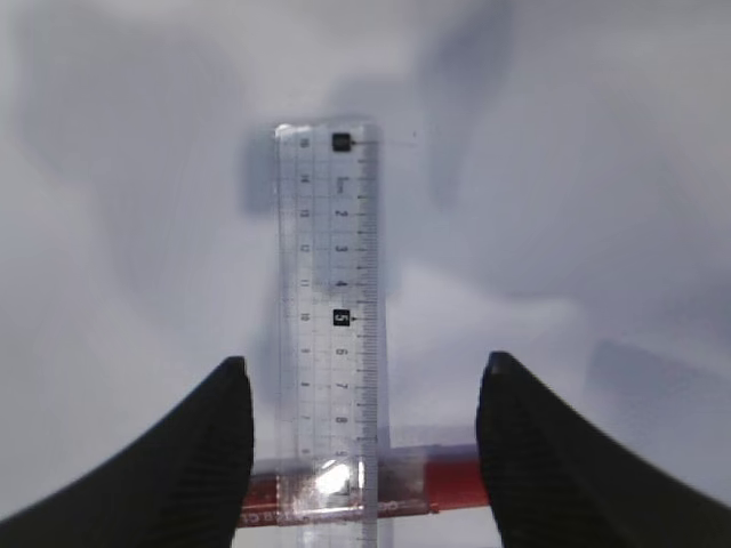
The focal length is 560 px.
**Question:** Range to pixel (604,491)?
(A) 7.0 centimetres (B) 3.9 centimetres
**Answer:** (A)

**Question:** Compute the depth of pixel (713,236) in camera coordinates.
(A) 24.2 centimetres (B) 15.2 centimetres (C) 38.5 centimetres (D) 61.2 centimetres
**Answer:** (B)

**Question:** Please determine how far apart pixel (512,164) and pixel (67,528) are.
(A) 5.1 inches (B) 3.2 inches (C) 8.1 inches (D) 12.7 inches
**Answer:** (A)

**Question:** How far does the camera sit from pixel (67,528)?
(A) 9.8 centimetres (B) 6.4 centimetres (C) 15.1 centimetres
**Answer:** (B)

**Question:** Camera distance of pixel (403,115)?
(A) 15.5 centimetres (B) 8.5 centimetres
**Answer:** (A)

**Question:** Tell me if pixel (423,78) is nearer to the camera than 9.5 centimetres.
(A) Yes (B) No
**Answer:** (B)

